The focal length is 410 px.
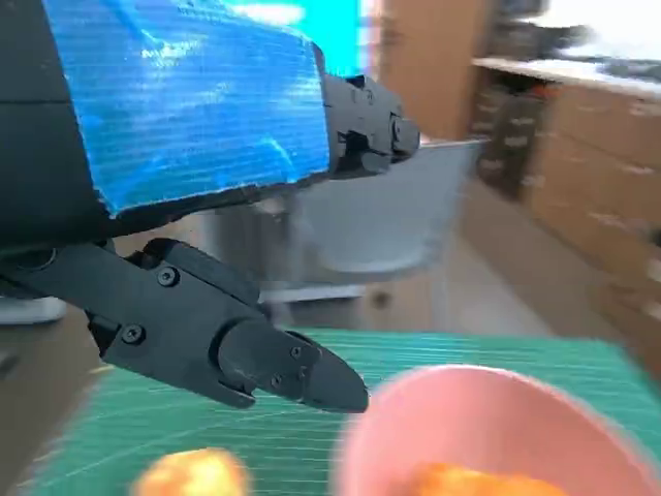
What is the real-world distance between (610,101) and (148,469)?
7.862ft

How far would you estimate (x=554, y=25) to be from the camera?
2770mm

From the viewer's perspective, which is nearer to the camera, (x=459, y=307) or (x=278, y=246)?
(x=278, y=246)

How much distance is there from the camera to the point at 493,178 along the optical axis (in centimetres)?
303.3

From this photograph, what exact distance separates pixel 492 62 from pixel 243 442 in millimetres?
3278

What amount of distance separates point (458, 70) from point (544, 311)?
7.777 ft

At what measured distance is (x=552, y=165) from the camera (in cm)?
235.2

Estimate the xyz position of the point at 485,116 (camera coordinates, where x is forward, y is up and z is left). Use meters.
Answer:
(3.107, 1.036, -1.209)

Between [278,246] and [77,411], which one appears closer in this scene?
[77,411]

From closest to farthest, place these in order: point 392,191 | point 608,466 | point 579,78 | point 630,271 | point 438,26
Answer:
point 608,466 < point 392,191 < point 630,271 < point 579,78 < point 438,26

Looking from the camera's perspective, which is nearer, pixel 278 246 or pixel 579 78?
pixel 278 246

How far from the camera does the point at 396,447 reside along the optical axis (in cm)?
30.8

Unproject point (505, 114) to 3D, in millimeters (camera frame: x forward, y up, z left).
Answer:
(2856, 968, -1252)

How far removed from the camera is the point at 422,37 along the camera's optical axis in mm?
3340

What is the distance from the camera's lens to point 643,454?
371 mm

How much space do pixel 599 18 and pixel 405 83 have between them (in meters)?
1.489

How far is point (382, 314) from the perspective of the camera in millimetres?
1671

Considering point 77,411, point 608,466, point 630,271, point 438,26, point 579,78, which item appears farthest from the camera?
point 438,26

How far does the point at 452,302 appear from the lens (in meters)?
1.783

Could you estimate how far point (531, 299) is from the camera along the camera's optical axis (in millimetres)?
1835

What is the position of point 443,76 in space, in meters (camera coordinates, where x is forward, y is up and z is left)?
(3.408, 1.468, -0.968)

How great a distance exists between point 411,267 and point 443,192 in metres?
0.244

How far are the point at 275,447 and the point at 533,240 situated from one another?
2.363m
